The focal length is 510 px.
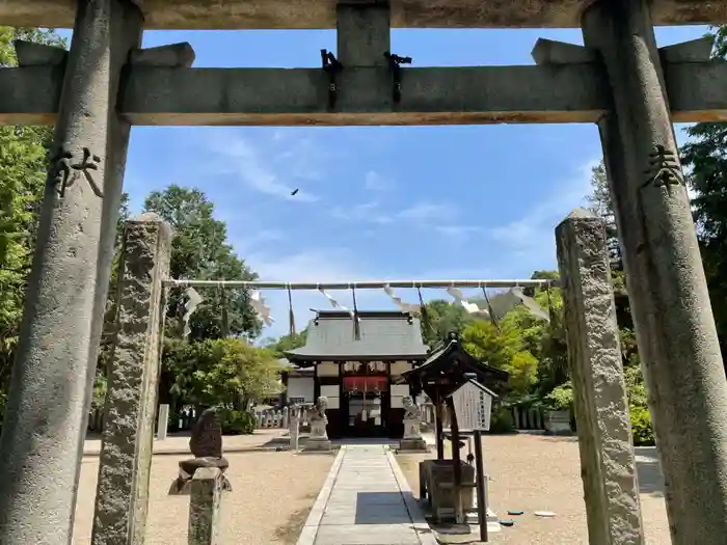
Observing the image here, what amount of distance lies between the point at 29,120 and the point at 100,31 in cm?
88

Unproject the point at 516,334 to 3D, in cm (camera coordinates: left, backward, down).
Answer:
(-824, -2750, 335)

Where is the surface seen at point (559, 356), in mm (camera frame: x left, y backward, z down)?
(-9357, -24438, 4021)

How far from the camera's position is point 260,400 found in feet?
97.2

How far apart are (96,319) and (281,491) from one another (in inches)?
355

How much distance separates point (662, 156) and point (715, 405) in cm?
160

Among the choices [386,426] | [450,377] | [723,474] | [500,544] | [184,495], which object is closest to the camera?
[723,474]

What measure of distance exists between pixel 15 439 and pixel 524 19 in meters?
4.57

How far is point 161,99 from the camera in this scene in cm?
374

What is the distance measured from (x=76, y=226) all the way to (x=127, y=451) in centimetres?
160

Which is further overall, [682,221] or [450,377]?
[450,377]

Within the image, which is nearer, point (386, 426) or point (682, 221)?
point (682, 221)

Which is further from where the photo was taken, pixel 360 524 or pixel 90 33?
pixel 360 524

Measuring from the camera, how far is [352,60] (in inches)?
151

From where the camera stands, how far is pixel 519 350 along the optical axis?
92.2 feet

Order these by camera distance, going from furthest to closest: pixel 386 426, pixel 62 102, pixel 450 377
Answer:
pixel 386 426 → pixel 450 377 → pixel 62 102

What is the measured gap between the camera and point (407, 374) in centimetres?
954

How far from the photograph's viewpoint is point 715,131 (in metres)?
14.9

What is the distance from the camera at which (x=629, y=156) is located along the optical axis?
3529 mm

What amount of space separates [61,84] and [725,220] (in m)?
15.6

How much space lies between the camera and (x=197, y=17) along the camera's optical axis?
4020 mm

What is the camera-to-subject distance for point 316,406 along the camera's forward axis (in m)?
20.1

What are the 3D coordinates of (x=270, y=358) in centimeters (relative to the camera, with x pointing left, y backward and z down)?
(492, -2708, 457)
